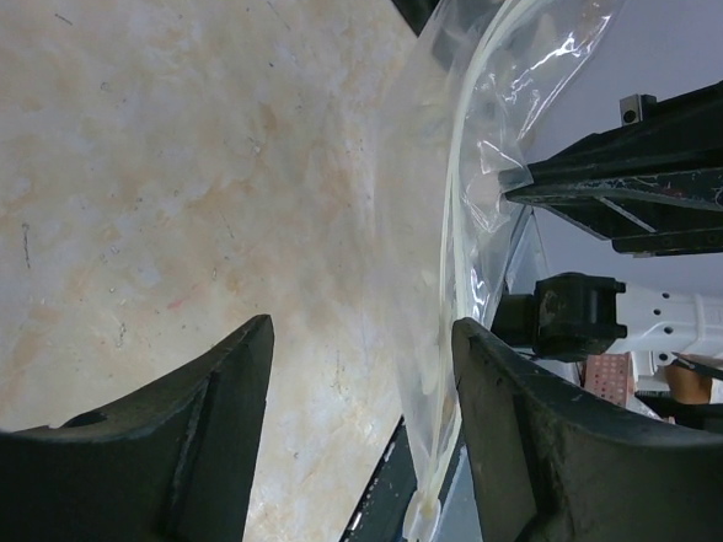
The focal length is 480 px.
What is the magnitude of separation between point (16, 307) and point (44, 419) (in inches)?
1.89

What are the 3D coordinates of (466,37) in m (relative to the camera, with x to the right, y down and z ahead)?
(0.034, -0.075, 0.152)

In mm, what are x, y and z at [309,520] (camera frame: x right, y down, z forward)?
(-36, 170, 326)

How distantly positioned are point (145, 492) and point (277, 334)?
24.8cm

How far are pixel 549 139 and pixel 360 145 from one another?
44.2 cm

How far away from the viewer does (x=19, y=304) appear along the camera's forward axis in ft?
0.631

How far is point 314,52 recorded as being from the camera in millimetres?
357

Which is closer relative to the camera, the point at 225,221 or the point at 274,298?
the point at 225,221

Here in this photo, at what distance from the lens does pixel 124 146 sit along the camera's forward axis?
0.763 ft

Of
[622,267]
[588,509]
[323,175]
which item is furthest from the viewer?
[622,267]

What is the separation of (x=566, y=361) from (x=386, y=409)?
0.689ft

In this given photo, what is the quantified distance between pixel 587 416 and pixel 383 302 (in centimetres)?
34.0

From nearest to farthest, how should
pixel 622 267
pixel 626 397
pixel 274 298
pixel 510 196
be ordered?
pixel 510 196, pixel 274 298, pixel 622 267, pixel 626 397

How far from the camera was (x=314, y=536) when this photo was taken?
328 mm

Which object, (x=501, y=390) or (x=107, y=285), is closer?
(x=501, y=390)

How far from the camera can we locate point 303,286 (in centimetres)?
33.4

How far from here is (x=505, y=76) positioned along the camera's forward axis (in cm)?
16.6

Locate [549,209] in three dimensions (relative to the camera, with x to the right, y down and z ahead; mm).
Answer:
(84, -28, 214)

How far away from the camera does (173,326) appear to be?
9.83 inches

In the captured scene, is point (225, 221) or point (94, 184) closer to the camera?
point (94, 184)

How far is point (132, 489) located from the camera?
61 mm

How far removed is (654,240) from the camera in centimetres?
22.1
